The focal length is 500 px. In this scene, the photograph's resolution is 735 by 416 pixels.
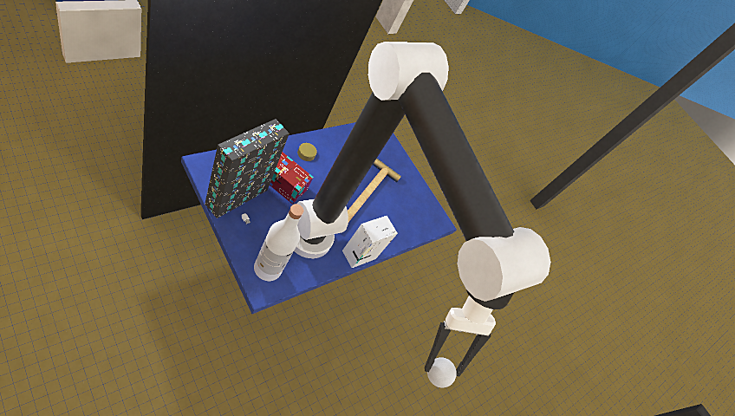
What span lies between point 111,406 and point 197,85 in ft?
3.702

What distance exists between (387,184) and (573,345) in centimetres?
160.1

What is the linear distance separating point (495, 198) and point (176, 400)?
1.488m

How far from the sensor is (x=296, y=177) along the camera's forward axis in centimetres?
144.3

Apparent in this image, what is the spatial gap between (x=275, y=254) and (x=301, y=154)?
0.463 metres

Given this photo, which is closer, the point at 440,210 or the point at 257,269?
the point at 257,269

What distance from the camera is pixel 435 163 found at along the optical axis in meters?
0.858

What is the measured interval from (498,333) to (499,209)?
1814 millimetres

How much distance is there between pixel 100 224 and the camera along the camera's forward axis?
202.0 centimetres

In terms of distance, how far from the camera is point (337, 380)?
2.042 m

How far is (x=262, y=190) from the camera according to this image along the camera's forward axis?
4.715 ft

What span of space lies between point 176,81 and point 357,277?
1209mm

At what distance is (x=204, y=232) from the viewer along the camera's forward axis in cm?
217.1

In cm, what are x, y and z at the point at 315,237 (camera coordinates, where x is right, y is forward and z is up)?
(-13.7, 132.2, -7.7)

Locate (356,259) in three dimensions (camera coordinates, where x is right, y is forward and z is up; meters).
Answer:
(-0.031, 1.401, -0.145)

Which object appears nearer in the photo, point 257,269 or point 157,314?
point 257,269

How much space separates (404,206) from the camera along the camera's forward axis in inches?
64.49

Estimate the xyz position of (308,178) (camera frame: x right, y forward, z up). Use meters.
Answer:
(-0.171, 1.456, 0.085)

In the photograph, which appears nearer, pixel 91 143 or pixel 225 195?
pixel 225 195

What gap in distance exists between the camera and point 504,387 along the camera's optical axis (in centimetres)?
231.8

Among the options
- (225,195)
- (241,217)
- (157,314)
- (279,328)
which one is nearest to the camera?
(225,195)

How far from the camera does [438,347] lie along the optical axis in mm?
929

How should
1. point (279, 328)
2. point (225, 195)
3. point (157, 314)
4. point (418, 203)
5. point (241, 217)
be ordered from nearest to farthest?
point (225, 195)
point (241, 217)
point (418, 203)
point (157, 314)
point (279, 328)
